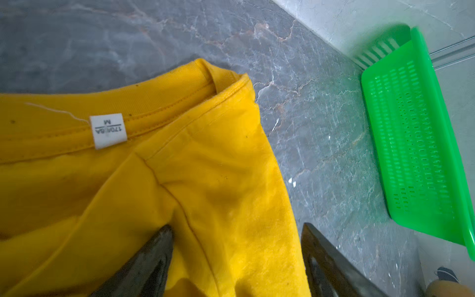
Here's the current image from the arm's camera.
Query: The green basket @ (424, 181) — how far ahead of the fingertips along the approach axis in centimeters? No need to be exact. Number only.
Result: 15
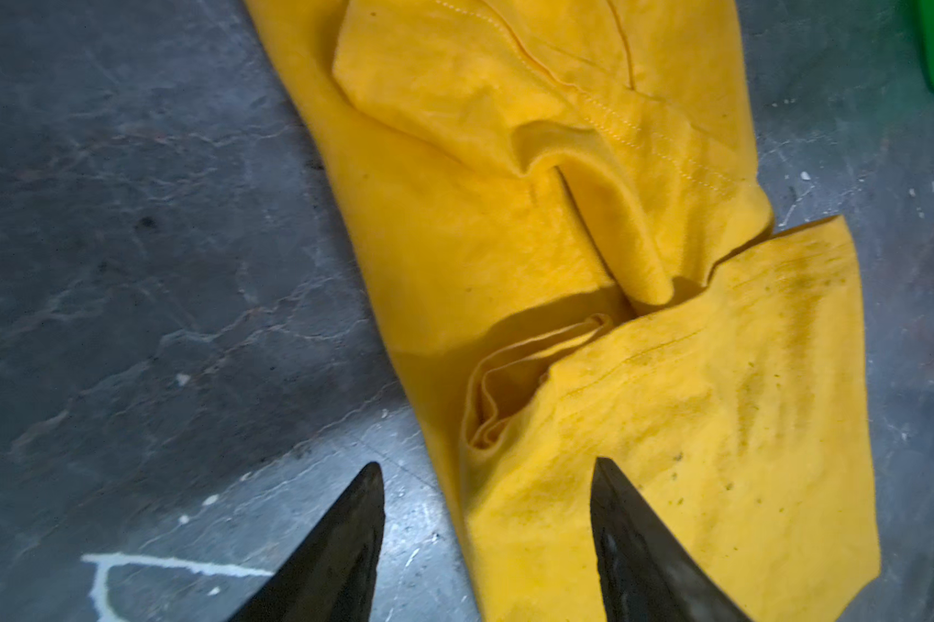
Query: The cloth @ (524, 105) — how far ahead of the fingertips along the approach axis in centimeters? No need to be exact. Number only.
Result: 8
